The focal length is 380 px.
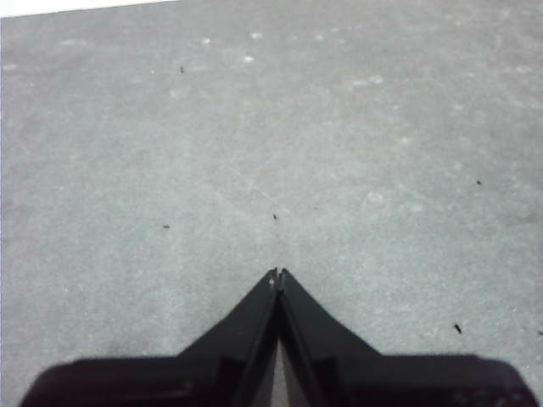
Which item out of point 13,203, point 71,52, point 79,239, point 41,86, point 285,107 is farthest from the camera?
point 71,52

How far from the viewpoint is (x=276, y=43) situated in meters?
0.484

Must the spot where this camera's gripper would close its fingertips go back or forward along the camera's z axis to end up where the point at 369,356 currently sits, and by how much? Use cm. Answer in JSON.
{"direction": "back", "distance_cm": 7.5}

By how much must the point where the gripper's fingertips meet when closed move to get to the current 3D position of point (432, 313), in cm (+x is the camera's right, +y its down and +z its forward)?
(8.1, 3.0, 7.0)

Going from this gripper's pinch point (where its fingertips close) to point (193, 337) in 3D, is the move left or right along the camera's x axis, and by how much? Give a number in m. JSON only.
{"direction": "left", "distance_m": 0.043}

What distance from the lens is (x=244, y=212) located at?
0.264 meters

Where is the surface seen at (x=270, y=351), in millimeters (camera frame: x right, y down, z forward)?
(-2, 43, 112)

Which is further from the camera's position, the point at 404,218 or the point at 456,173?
the point at 456,173

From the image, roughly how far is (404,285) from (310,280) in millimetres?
52

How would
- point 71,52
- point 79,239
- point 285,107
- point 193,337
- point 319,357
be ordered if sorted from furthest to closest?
1. point 71,52
2. point 285,107
3. point 79,239
4. point 193,337
5. point 319,357

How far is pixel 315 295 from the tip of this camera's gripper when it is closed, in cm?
8.7

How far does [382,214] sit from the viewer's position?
25.7 cm

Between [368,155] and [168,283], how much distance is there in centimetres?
17.9

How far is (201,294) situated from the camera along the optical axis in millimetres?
218

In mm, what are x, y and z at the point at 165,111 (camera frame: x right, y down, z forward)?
(-107, -89, 370)

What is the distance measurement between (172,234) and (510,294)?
0.201 meters

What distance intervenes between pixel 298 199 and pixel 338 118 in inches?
4.51

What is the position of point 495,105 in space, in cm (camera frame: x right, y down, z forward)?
(19.7, -8.9, 35.0)

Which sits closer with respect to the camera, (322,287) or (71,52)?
(322,287)

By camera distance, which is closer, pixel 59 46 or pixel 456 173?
pixel 456 173

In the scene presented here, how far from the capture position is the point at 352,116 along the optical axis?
34.8cm

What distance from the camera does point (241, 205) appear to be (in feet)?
0.884

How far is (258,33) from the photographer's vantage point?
51.2 cm

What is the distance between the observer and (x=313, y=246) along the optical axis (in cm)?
24.0

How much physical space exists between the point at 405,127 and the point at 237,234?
7.06 inches

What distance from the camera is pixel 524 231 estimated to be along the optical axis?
0.240 m

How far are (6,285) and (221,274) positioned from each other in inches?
4.98
